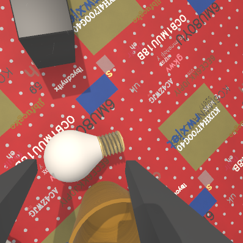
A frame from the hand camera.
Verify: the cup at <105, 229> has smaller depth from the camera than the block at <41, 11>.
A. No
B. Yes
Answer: A
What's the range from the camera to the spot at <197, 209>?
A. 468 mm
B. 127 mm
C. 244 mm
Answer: C
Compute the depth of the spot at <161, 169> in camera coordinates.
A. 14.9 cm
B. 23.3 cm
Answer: B
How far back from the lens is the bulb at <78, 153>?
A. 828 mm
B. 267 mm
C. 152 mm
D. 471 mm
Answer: C
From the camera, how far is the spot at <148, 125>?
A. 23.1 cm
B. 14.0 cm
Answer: A
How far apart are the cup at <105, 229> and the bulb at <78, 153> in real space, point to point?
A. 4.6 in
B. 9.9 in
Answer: A
